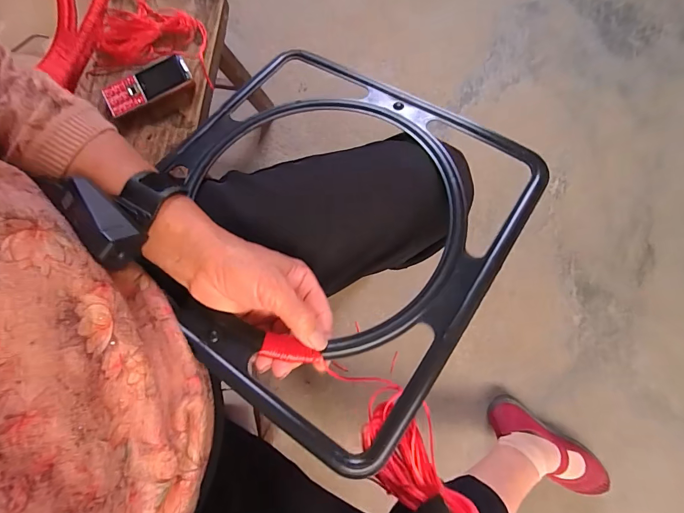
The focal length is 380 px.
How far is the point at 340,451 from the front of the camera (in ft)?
0.928

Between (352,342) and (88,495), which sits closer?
(88,495)

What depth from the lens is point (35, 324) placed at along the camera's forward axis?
200 mm

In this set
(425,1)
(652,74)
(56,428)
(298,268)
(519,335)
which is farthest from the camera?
(425,1)

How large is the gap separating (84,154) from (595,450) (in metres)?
1.018

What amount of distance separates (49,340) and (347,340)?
193mm

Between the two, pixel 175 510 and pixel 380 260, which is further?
pixel 380 260

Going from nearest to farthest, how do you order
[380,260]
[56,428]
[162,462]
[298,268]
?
1. [56,428]
2. [162,462]
3. [298,268]
4. [380,260]

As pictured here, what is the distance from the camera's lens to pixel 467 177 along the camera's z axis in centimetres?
39.5

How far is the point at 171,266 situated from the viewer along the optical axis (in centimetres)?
30.7

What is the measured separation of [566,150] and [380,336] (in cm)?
82.1

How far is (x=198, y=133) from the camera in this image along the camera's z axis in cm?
39.5

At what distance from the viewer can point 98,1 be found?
0.594 metres

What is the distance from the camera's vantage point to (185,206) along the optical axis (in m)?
0.302

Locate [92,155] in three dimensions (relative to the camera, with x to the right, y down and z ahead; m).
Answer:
(-0.200, -0.081, 0.296)

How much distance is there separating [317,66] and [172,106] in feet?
0.869

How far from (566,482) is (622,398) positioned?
0.226m

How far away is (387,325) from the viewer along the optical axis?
311 mm

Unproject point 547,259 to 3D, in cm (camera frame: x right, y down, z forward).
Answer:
(45.6, 0.6, 84.7)

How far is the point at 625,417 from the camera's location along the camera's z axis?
824 millimetres

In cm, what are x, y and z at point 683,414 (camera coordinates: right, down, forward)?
(71.8, 33.0, 81.8)

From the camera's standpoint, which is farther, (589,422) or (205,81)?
(589,422)

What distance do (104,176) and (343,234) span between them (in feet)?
0.702
